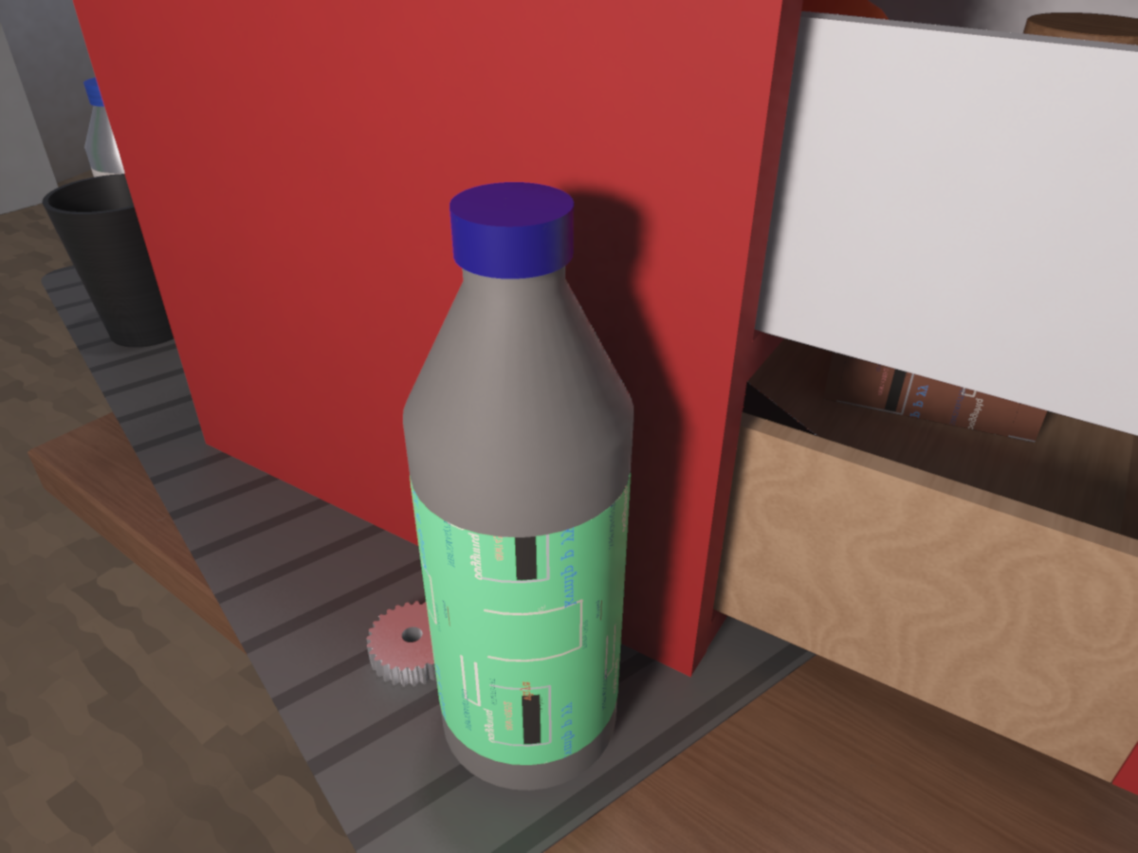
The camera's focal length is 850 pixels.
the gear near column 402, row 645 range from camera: 33.2 centimeters
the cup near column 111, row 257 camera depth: 49.7 centimeters
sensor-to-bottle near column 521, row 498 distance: 21.7 centimeters
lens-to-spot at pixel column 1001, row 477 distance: 40.6 centimeters
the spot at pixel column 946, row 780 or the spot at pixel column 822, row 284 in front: the spot at pixel column 822, row 284
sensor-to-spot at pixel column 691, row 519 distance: 29.0 centimeters
